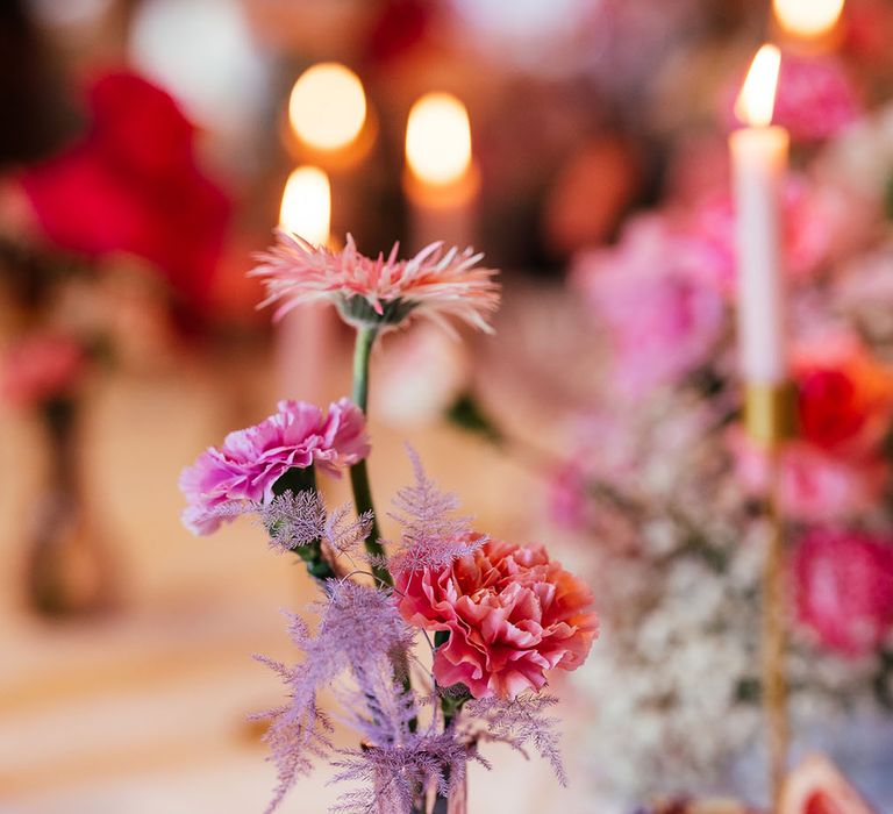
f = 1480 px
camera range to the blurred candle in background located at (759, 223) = 27.7 inches
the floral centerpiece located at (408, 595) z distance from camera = 19.8 inches
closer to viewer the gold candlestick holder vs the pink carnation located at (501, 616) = The pink carnation
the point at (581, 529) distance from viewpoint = 36.4 inches
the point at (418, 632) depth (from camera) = 19.8 inches
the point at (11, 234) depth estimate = 42.6 inches
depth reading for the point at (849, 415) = 31.0 inches
